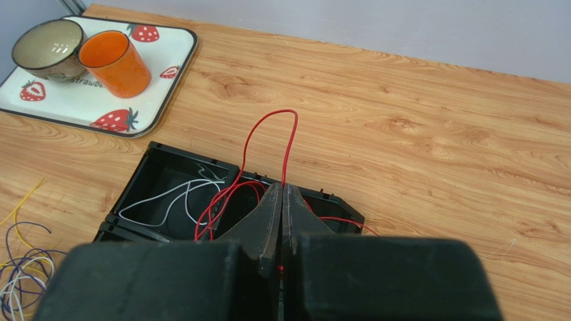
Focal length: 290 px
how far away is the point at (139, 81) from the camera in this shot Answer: About 0.526 m.
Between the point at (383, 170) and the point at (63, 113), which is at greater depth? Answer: The point at (63, 113).
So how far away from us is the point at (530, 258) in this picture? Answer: About 0.373 m.
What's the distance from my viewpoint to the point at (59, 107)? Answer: About 0.545 m.
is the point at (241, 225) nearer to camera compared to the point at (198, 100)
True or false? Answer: True.
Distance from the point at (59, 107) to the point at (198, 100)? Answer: About 0.273 m.
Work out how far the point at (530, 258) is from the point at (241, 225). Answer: About 0.453 m.
